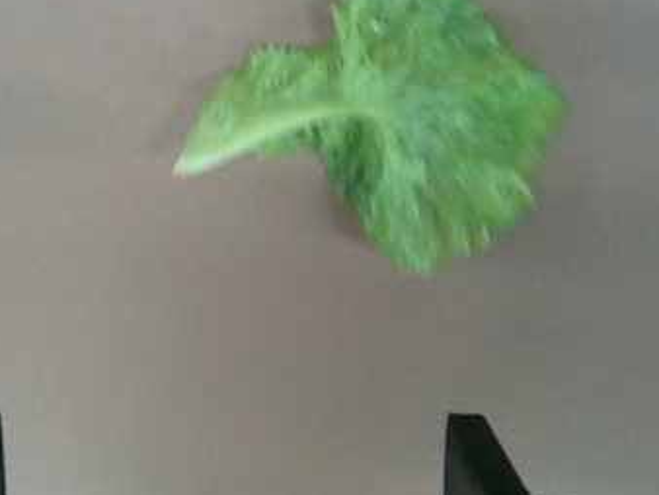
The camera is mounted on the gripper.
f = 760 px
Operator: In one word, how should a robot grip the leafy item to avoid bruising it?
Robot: Gently
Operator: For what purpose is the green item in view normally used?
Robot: It is normally eaten as food, often in salads or sandwiches.
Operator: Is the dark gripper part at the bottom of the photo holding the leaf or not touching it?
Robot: Not touching it
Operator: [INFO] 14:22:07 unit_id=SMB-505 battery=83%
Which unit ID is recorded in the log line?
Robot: The recorded unit ID is SMB-505.
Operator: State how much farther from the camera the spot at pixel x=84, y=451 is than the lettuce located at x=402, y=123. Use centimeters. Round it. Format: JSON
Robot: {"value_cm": 9}
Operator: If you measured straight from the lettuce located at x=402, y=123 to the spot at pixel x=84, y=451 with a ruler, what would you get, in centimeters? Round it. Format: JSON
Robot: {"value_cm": 26}
